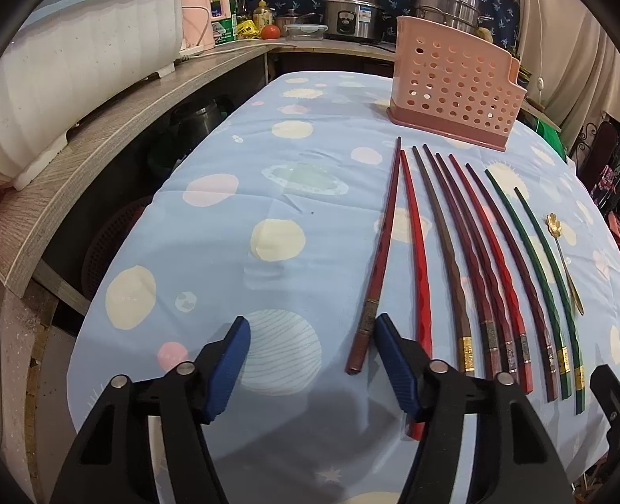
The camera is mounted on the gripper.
Input: Tell me the distance from the camera to pixel column 379, row 207. Reply in plain English.
Output: Roughly 177mm from the viewpoint.
Input: i need the depth for pixel column 474, row 276
Reply in plain English.
Output: Somewhere near 138mm.
Input: Which is closer to the camera if you compare pixel column 343, row 170 and pixel column 169, row 135? Reply in plain English.
Output: Going with pixel column 343, row 170.
Input: what is distance of pixel column 281, row 189 to the camera
Reply in plain English.
Output: 188mm from the camera.
Input: Does the camera see pixel column 421, row 384 at a greater distance than pixel column 230, row 78? Yes or no?
Output: No
